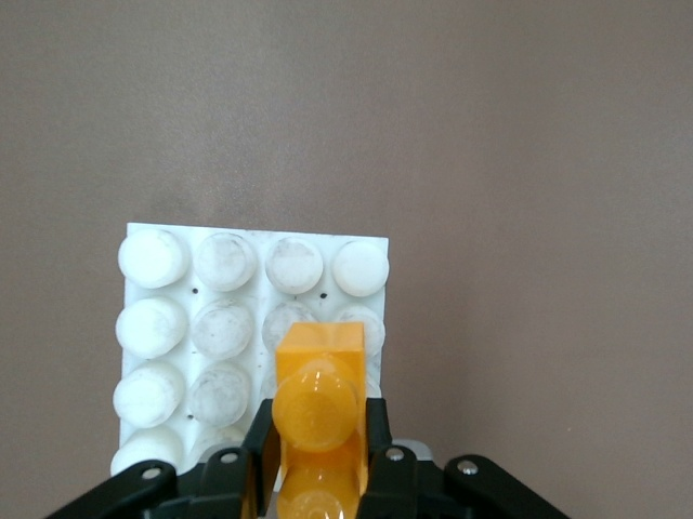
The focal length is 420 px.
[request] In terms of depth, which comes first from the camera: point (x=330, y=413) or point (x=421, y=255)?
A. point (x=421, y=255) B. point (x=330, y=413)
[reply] B
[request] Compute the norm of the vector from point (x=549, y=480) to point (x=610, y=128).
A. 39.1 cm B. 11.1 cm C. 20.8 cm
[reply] C
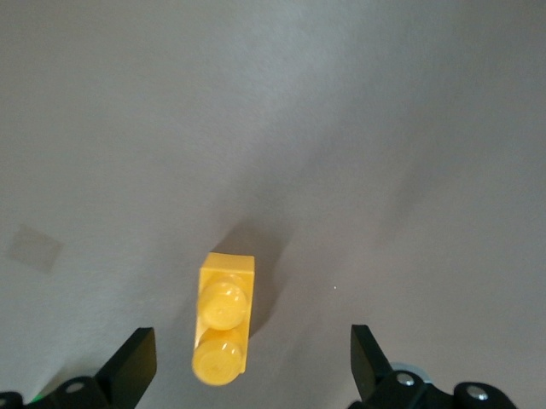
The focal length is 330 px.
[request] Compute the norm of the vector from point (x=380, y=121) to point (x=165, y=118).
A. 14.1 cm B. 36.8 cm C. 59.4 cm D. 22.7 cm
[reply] A
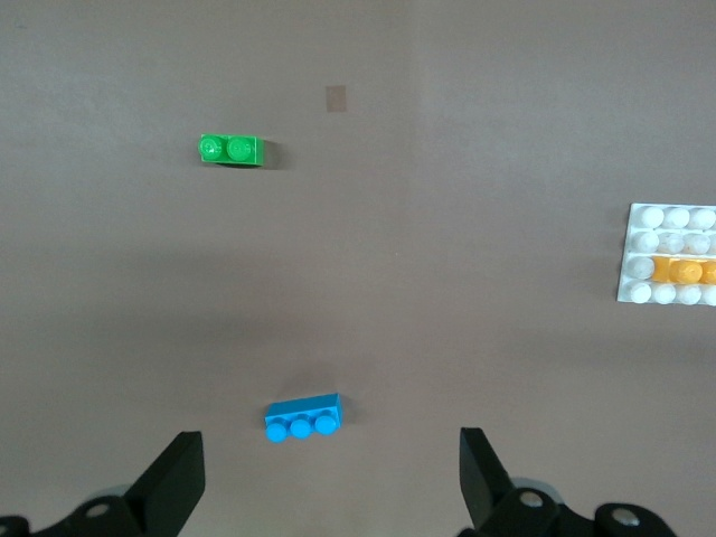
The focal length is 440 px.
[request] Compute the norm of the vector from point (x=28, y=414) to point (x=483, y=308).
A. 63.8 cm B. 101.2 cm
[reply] A
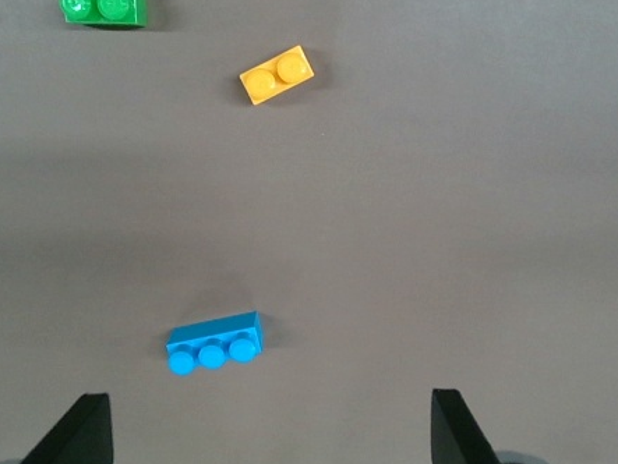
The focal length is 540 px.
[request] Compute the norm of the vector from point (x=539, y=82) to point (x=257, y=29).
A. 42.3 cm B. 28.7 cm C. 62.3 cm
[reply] B
